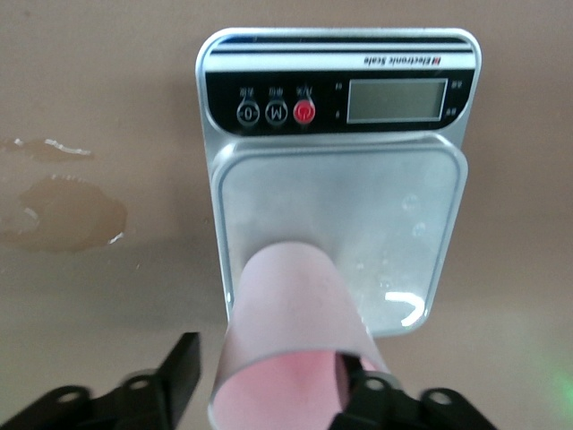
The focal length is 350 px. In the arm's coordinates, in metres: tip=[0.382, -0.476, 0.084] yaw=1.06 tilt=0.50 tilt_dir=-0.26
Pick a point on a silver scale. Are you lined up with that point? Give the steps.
Silver scale: pixel (268, 188)
Going straight down, the gripper lands at: (255, 239)
Error right in the image ≈ 0.008 m
Error up in the image ≈ 0.055 m
Image right, in the arm's axes = (cos(yaw), sin(yaw)) = (cos(1.06), sin(1.06)) = (0.489, 0.872)
Image up, in the arm's axes = (-sin(yaw), cos(yaw)) = (-0.872, 0.489)
Move = error right × image right + error up × image up = 0.008 × (0.489, 0.872) + 0.055 × (-0.872, 0.489) = (-0.044, 0.034) m
New position = tip + move = (0.382, -0.476) + (-0.044, 0.034) = (0.338, -0.442) m
Distance to move = √((-0.044)² + 0.034²) = 0.056 m
Lined up (within 0.02 m)? 0.056 ≥ 0.02, so no
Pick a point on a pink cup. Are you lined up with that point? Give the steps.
Pink cup: pixel (292, 341)
Going straight down, the gripper lands at: (255, 239)
Error right in the image ≈ 0.009 m
Error up in the image ≈ 0.034 m, after correcting for the viewing angle (in raw pixels, the point is below the landing spot)
Image right, in the arm's axes = (cos(yaw), sin(yaw)) = (cos(1.06), sin(1.06)) = (0.489, 0.872)
Image up, in the arm's axes = (-sin(yaw), cos(yaw)) = (-0.872, 0.489)
Move = error right × image right + error up × image up = 0.009 × (0.489, 0.872) + 0.034 × (-0.872, 0.489) = (-0.025, 0.024) m
New position = tip + move = (0.382, -0.476) + (-0.025, 0.024) = (0.357, -0.452) m
Distance to move = √((-0.025)² + 0.024²) = 0.035 m
Lined up (within 0.02 m)? 0.035 ≥ 0.02, so no
